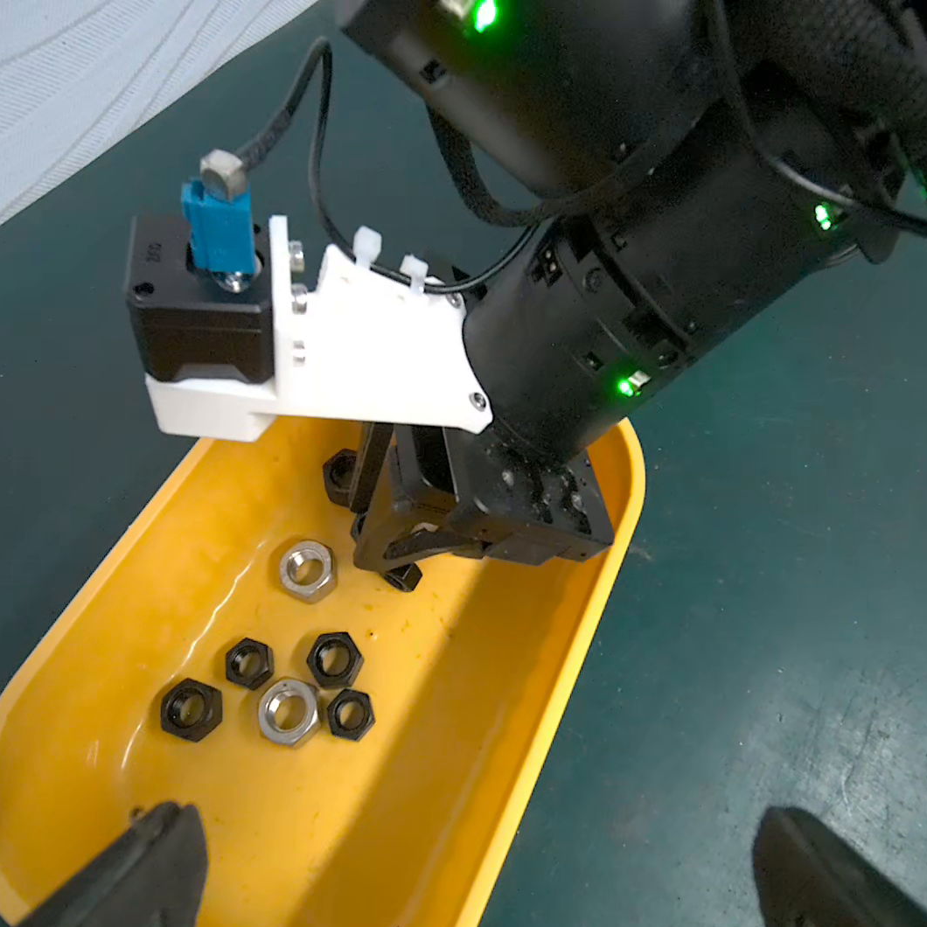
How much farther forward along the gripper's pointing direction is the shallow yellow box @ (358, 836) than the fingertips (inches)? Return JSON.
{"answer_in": 3.5}
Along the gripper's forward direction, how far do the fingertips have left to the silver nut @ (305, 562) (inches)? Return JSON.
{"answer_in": 6.8}
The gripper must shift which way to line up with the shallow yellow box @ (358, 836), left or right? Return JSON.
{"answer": "left"}
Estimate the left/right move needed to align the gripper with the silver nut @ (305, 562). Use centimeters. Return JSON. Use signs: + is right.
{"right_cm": -8.1}
